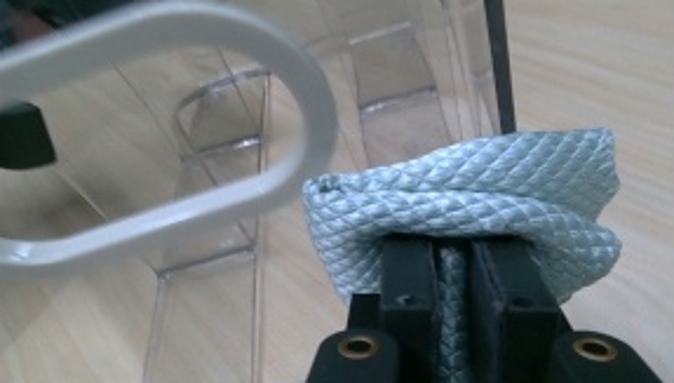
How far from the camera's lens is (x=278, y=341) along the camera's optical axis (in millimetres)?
196

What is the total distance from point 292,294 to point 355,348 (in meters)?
0.14

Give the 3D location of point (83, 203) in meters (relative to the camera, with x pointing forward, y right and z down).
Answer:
(0.309, -0.143, 0.008)

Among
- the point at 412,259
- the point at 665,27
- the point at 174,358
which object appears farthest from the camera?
the point at 665,27

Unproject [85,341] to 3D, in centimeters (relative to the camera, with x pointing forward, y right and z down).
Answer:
(23.0, -10.8, 6.6)

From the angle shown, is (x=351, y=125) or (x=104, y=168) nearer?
(x=351, y=125)

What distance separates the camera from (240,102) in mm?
335

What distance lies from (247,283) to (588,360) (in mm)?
178

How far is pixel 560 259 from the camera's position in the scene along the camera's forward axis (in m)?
0.09

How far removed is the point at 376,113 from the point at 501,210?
19.8 centimetres

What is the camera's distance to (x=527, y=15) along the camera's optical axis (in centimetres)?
30.3

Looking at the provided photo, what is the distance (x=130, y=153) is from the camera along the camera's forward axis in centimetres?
33.1

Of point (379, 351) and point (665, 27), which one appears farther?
point (665, 27)

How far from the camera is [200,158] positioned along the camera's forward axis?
30.3 centimetres

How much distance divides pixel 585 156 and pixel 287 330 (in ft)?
0.46

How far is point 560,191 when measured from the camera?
91 mm

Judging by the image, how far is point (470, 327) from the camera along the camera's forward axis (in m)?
0.09

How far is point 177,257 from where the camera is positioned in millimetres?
250

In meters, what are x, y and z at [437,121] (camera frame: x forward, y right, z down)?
(0.260, 0.052, -0.036)

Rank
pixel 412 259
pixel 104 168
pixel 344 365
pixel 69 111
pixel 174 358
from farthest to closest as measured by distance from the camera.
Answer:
pixel 69 111 > pixel 104 168 > pixel 174 358 > pixel 412 259 > pixel 344 365

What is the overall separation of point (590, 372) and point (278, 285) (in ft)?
0.55

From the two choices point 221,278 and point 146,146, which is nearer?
point 221,278

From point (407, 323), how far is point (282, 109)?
25.5cm
